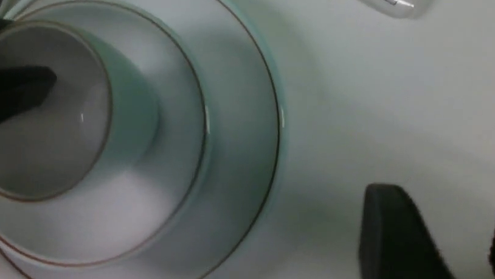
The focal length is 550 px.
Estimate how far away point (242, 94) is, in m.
0.27
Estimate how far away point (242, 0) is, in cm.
29.4
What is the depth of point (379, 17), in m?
0.28
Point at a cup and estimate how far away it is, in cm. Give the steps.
Position in the image: (83, 136)
Endpoints: (55, 196), (70, 26)
Apparent size = √((70 − 55)² + (196 − 26)²) = 171 px
Real size ≈ 6.6 cm
Distance = focal length × real size / apparent size = 550 × 6.6 / 171 = 21.2 cm
